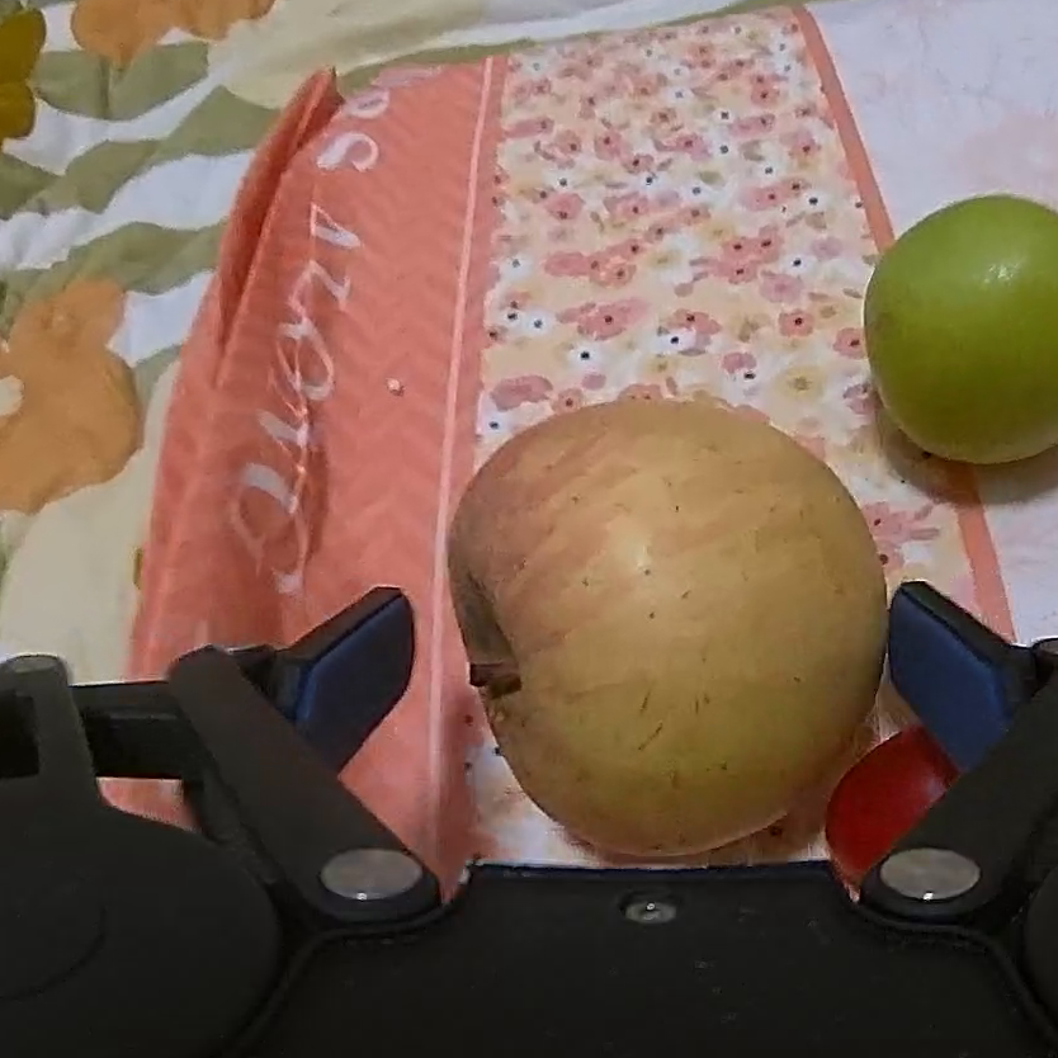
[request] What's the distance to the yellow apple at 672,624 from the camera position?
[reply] approximately 4.4 in
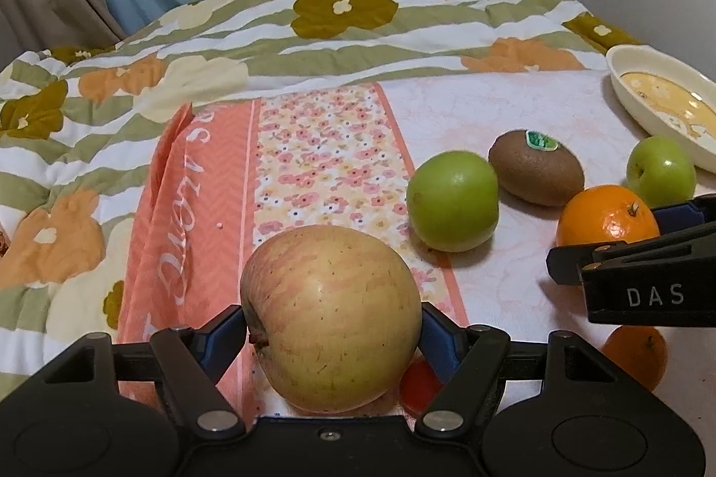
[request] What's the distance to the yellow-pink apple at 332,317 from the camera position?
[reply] approximately 4.3 in
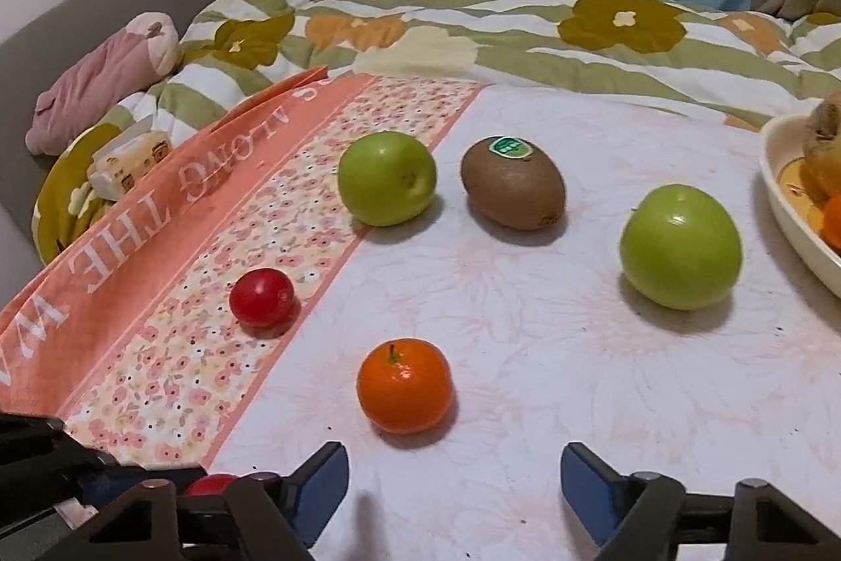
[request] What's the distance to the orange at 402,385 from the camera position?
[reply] approximately 7.1 in
